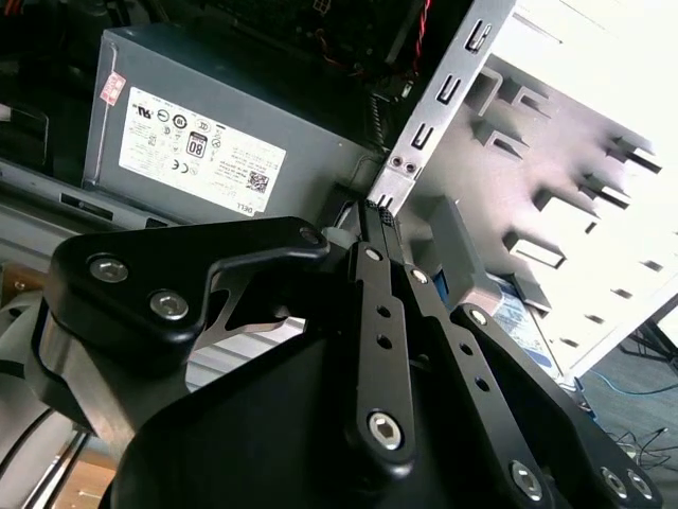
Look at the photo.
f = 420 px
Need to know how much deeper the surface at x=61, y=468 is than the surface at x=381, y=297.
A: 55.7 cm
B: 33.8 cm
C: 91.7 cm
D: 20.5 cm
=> B
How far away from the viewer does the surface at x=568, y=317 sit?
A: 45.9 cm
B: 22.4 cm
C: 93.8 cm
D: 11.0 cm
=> A
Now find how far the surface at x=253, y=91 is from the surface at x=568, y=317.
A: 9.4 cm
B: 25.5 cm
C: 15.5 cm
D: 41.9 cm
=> D
